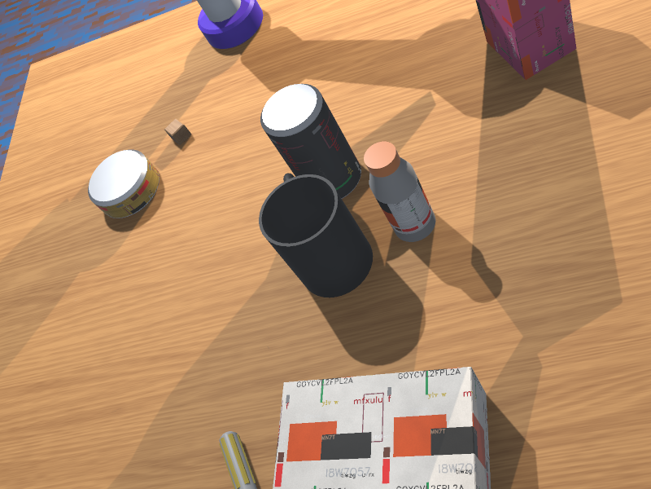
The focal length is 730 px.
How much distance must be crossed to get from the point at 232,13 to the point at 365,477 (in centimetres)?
66.1

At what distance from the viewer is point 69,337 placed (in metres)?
0.831

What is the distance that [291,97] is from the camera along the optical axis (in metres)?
0.718

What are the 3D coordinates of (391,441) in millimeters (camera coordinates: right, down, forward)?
(51, 151, 562)

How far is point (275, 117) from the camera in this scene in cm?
71.1

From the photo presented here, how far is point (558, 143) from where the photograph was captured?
2.369 ft

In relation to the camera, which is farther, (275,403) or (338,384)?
(275,403)

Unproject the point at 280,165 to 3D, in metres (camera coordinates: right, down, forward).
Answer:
(-0.052, -0.092, 0.850)

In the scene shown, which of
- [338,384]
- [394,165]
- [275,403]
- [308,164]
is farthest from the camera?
[308,164]

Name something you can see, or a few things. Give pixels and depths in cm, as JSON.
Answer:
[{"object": "bottle", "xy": [399, 192], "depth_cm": 66.1}, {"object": "mug", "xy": [325, 252], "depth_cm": 66.5}, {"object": "block", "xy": [177, 131], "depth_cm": 92.1}, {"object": "can", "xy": [124, 183], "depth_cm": 88.2}]

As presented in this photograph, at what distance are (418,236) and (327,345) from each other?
13.8 centimetres

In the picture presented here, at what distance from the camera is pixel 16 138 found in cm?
108.3

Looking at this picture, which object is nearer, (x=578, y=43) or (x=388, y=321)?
(x=388, y=321)

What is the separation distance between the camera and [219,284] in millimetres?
790

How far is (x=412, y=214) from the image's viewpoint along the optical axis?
689mm

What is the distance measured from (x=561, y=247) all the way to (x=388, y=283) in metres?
0.163

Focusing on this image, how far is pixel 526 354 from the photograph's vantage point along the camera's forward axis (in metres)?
0.622

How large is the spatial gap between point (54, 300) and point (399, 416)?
1.611ft
